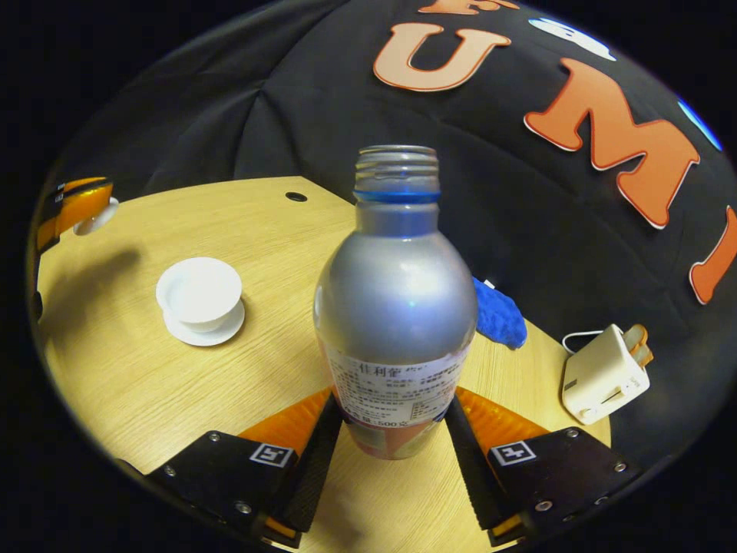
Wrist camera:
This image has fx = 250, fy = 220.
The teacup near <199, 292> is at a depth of 21.7 cm.
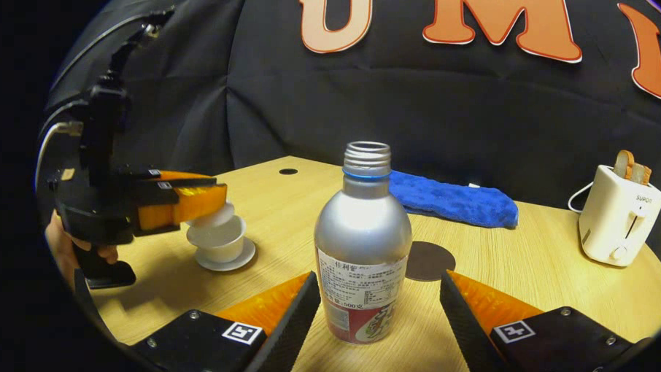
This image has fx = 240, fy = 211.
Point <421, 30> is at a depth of 38.5 cm.
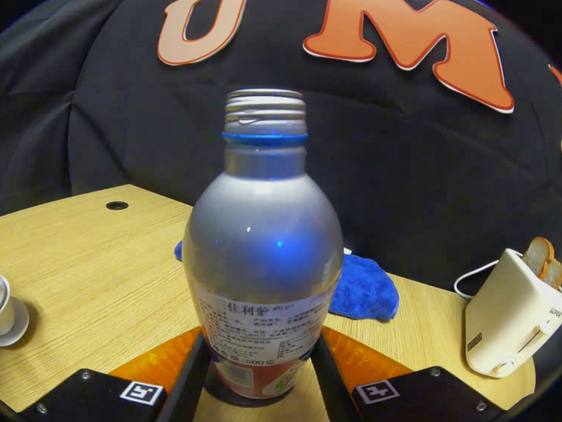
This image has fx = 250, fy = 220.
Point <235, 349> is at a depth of 8.4 cm.
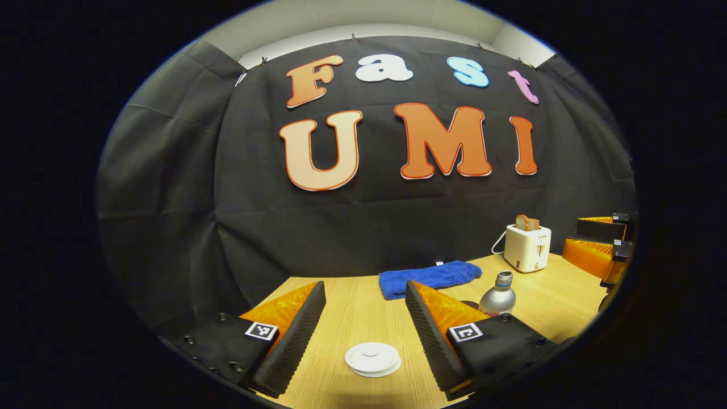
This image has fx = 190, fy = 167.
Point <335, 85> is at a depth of 57.6 cm.
